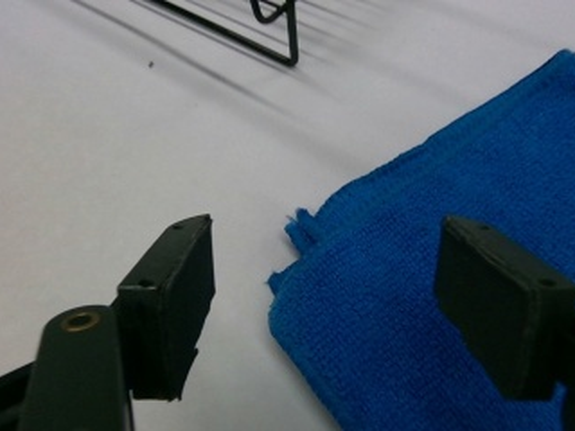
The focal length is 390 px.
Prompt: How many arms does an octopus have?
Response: An octopus has eight arms.

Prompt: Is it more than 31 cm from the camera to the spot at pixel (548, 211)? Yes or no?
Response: No.

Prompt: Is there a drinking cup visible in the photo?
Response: No, there isn't.

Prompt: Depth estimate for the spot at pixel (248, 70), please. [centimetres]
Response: I'd estimate 20.0 cm.

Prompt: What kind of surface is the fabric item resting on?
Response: A plain, whitish flat surface

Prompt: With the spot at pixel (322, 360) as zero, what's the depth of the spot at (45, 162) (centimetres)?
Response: 6.5 cm.

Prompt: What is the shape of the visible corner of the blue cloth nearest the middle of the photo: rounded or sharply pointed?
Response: Rounded

